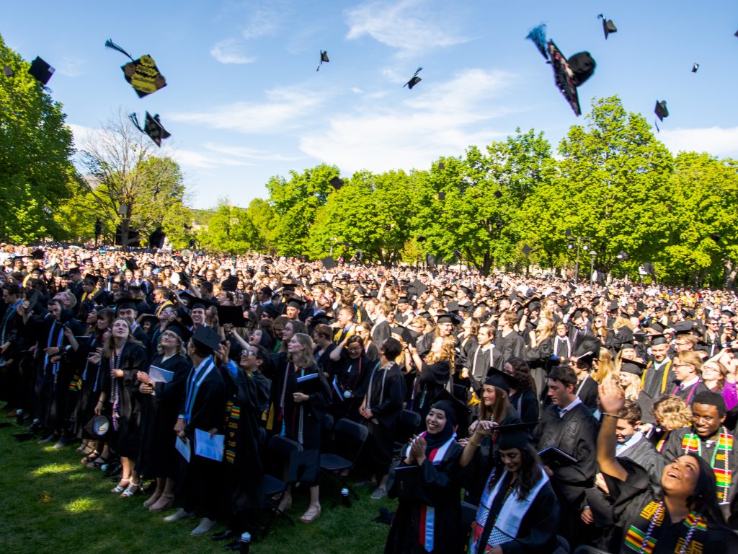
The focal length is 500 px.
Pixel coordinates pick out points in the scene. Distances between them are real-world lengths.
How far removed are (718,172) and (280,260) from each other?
36.9m

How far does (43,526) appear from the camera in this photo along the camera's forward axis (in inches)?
191

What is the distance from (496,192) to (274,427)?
40.8m

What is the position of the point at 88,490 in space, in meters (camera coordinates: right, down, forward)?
(-3.21, 2.43, 5.67)

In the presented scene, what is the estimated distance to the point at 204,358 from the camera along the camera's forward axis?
496cm

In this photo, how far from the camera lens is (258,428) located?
195 inches

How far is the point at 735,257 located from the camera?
41.4m

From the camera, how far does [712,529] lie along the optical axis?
8.42 ft

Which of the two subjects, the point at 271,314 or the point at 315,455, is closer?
the point at 315,455

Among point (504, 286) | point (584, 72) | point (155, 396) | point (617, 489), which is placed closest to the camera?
point (617, 489)

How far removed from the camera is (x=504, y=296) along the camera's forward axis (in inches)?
636

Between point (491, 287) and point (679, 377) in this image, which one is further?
point (491, 287)

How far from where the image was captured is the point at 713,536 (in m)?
2.54

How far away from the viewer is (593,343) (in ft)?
23.4

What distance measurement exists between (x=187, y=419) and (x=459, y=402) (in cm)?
269

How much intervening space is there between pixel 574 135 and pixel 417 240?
16.4 metres

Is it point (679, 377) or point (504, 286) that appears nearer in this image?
point (679, 377)

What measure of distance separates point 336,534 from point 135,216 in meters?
40.3

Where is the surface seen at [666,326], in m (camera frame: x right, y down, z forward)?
(7.59, 1.26, 13.03)

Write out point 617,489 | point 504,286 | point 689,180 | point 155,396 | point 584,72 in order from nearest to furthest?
point 617,489 → point 155,396 → point 584,72 → point 504,286 → point 689,180

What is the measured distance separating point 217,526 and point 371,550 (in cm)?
157

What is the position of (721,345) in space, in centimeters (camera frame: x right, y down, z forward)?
(883, 171, 1280)

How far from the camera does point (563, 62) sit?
9.23 metres
